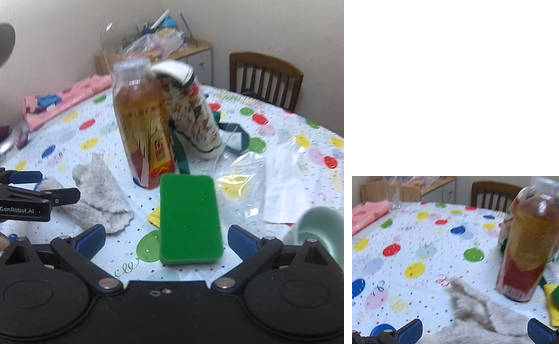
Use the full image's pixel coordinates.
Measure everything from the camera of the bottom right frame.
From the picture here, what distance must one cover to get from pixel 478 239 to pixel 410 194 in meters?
0.40

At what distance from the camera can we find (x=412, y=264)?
0.30 m

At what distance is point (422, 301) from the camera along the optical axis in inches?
9.14

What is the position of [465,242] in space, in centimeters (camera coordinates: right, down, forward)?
(2.1, -4.0, 37.2)

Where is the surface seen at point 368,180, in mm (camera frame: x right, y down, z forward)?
(-450, -411, 675)

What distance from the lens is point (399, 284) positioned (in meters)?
0.26

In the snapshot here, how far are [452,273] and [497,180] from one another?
97.9 centimetres

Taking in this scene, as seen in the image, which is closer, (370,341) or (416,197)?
(370,341)

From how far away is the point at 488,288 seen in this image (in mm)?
257

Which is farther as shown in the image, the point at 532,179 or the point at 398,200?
the point at 398,200

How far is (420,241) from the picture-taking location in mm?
373

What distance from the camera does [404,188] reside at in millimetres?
602

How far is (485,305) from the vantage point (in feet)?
0.60

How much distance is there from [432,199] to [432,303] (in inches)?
24.66

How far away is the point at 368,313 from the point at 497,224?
39.4 cm

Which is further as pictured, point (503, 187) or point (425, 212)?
point (503, 187)

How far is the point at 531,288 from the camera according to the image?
0.21 metres

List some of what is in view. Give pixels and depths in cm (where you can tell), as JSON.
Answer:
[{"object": "tea bottle", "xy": [531, 238], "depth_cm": 17.8}, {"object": "grey fuzzy cloth", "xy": [477, 332]}]
